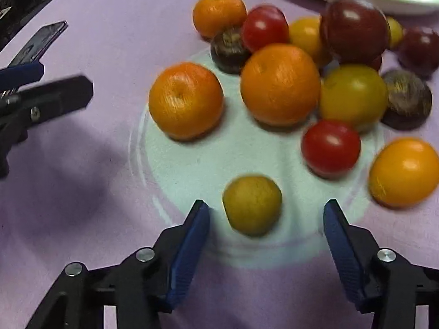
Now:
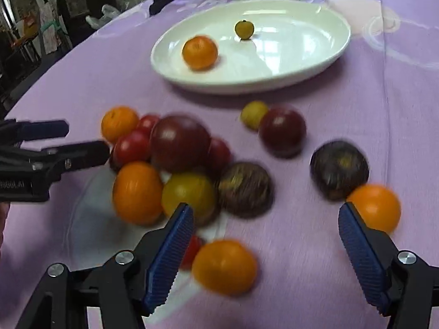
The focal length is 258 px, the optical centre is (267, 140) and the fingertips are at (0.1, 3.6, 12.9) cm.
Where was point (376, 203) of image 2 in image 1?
out of view
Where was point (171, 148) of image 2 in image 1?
[356, 27]
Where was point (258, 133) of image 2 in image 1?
[400, 49]
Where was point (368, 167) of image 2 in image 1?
out of view
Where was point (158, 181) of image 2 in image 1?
[318, 72]
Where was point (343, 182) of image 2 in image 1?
out of view
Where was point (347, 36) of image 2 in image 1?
out of view
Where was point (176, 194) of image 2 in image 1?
[351, 88]
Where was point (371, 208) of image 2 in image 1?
out of view
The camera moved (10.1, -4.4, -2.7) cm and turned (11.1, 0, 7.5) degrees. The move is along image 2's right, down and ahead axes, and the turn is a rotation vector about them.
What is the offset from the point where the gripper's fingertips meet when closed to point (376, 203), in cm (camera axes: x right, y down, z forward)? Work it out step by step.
Match in image 1: out of view, so can't triangulate
Estimated depth: about 13.9 cm
Right of the camera: about 6.4 cm
Down from the camera: about 3.7 cm
From the fingertips = (right, down, depth) - fingertips = (6.4, 3.7, 13.9) - (0.1, 3.6, 12.9) = (6.3, 0.1, 1.0) cm
Would the fingertips close on that exact spot? no
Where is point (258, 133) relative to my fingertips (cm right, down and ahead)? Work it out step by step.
Match in image 1: (400, 49)
Lens distortion: too large to triangulate
Estimated depth: about 20.9 cm
Right of the camera = (x - centre x) * depth / focal length = (258 - 267) * 20.9 / 258 = -0.7 cm
Down from the camera = (y - centre y) * depth / focal length = (133 - 140) * 20.9 / 258 = -0.6 cm
From the fingertips = (right, down, depth) - fingertips = (-0.7, -0.6, 20.9) - (0.1, 3.6, 12.9) = (-0.8, -4.2, 8.0) cm
Would the fingertips close on that exact spot? no
